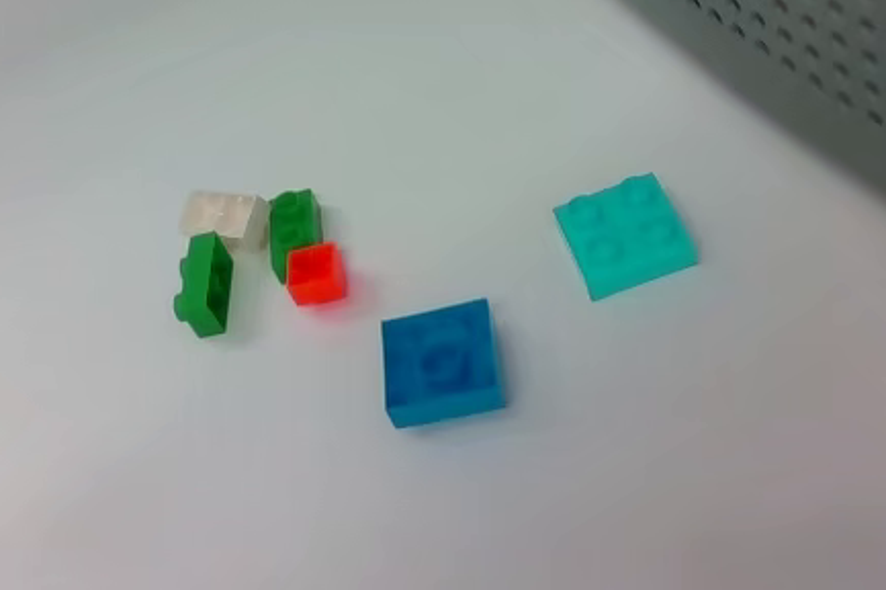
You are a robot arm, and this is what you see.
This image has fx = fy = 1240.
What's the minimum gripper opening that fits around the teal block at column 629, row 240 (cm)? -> 3.1 centimeters
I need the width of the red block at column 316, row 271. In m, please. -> 0.018 meters
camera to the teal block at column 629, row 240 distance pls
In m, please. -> 0.358 meters
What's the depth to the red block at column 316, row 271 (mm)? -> 393 millimeters
